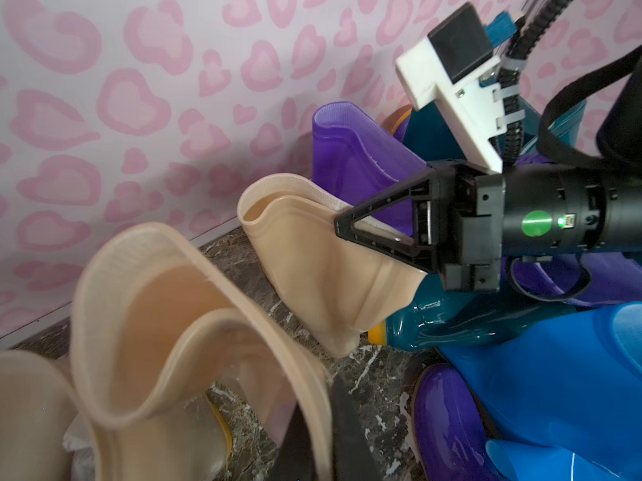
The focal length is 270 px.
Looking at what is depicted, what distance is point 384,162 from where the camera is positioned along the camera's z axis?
0.253 metres

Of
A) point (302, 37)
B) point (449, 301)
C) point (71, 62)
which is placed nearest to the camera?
point (71, 62)

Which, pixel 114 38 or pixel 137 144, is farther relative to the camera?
pixel 137 144

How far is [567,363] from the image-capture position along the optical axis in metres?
0.256

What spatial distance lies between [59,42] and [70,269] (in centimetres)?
30.8

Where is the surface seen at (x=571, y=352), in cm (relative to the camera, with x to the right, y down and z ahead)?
(23.2, 9.7, 24.7)

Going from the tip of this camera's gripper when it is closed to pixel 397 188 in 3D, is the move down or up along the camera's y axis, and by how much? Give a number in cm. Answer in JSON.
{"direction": "up", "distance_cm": 8.3}

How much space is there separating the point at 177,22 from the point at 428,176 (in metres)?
0.287

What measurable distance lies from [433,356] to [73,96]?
1.825 ft

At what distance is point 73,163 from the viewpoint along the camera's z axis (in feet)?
1.006

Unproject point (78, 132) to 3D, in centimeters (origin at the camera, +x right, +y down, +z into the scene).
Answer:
(-25.8, -10.8, 28.7)

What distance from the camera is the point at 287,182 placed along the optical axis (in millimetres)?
227

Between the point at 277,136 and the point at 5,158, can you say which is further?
the point at 277,136

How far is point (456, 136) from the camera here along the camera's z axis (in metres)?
0.171

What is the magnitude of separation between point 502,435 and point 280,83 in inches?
21.83

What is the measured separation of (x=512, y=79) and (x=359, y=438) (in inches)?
7.86

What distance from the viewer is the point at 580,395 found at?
25.2 centimetres

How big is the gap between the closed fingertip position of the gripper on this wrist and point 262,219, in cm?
15.1

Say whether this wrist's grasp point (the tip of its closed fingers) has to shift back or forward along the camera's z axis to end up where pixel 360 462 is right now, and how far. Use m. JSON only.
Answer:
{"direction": "back", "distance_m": 0.035}

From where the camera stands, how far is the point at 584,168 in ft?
0.511

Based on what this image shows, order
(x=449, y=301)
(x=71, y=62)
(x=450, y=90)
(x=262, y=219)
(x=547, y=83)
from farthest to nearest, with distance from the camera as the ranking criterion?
1. (x=547, y=83)
2. (x=449, y=301)
3. (x=71, y=62)
4. (x=262, y=219)
5. (x=450, y=90)

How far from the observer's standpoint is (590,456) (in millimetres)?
266

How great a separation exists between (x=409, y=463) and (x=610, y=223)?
38.3 centimetres

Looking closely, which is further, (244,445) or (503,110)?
(244,445)

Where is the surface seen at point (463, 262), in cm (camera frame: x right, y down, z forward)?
(8.1, 1.2, 15.3)

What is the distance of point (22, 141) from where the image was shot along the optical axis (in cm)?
26.6

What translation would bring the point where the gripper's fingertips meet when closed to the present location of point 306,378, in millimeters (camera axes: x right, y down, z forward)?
(-5, -15, -22)
